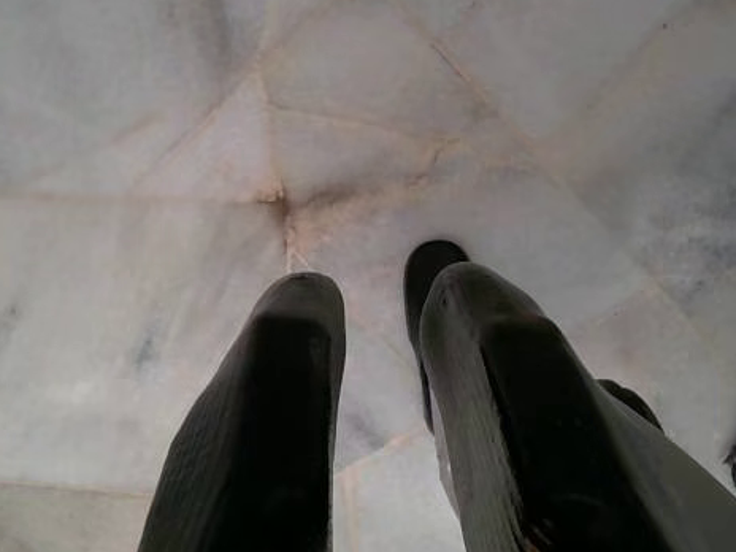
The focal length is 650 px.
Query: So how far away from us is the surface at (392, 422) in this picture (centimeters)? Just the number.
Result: 67.7
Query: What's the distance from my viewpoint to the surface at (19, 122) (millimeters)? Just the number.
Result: 687
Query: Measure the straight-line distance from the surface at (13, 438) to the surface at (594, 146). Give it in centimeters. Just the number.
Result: 70.2
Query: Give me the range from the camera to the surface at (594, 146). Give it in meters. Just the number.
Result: 0.635
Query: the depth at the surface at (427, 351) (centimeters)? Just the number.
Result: 10.2
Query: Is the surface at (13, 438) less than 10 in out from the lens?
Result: No
